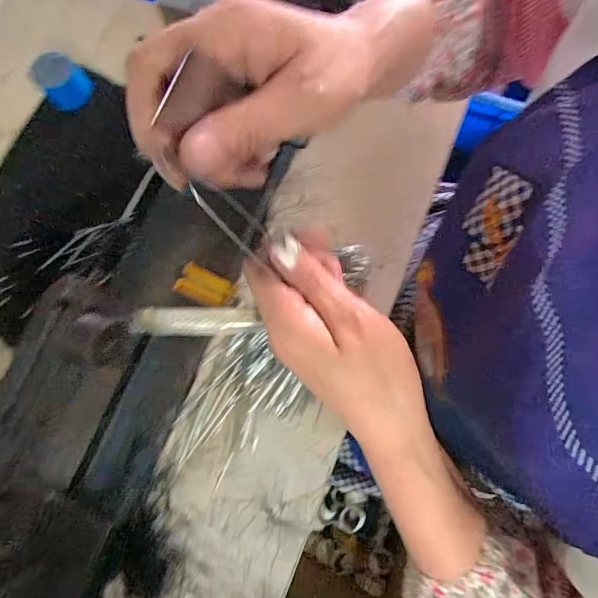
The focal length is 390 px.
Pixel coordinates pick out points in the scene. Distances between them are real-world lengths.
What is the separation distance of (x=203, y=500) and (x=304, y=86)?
1.203 ft

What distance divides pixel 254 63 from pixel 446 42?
160 mm

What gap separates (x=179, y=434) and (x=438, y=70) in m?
0.38

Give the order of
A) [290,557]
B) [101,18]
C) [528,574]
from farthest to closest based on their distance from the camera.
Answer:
[101,18], [290,557], [528,574]

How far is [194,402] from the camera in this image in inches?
15.40

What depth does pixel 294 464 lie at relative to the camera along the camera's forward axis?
1.226ft

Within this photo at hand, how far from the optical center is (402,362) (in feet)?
0.62

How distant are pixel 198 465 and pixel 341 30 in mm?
371

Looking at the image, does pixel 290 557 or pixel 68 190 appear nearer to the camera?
pixel 290 557

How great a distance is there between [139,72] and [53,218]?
1.196 ft

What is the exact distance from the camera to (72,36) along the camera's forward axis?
19.90 inches

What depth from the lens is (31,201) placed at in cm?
42.7

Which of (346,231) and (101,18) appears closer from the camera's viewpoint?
(346,231)

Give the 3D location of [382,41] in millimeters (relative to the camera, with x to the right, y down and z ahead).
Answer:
(44, -135, 204)

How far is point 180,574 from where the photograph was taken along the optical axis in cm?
36.2

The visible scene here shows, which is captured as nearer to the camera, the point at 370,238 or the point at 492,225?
the point at 492,225

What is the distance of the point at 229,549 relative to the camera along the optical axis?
36.4cm

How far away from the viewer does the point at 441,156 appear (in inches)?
17.05

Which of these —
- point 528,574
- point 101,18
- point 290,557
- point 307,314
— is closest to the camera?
point 307,314

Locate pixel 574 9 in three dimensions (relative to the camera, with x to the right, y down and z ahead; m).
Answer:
(0.158, -0.166, 0.223)

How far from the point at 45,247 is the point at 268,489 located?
341mm

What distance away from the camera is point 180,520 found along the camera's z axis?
14.64 inches

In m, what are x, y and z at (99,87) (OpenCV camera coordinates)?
(-0.232, -0.247, 0.454)
